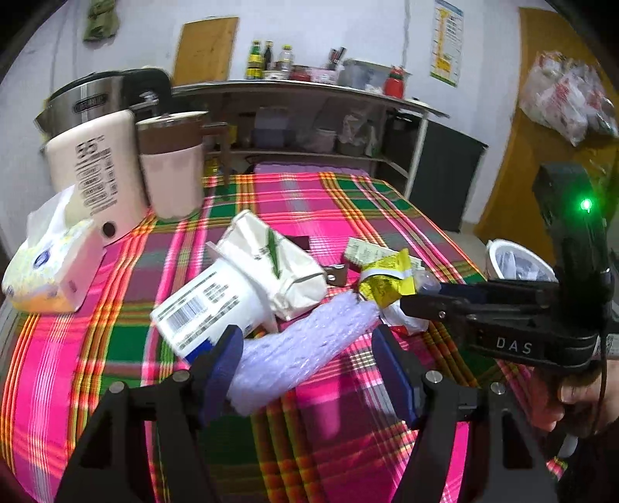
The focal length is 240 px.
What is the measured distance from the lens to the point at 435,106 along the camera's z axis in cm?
106.1

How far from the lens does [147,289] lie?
0.182 m

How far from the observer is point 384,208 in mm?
351

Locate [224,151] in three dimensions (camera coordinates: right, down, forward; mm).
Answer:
(-107, -149, 272)

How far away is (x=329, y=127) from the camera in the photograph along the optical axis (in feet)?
3.648

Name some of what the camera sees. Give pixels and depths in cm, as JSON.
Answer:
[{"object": "lavender foam sleeve", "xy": [294, 348], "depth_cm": 12.6}]

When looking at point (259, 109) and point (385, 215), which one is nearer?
point (385, 215)

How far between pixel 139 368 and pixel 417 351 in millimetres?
208

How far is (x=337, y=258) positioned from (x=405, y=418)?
0.621ft

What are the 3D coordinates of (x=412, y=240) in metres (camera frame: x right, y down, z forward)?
(0.140, -0.034, 0.289)

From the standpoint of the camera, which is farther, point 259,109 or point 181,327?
point 259,109

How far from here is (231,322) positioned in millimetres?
126

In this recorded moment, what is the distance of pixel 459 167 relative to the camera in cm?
115.9

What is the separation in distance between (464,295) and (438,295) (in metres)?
0.038

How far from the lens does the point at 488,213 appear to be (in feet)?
4.297

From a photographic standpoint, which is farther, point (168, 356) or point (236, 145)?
point (236, 145)

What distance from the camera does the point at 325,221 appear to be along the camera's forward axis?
300mm

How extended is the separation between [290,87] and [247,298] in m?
0.860
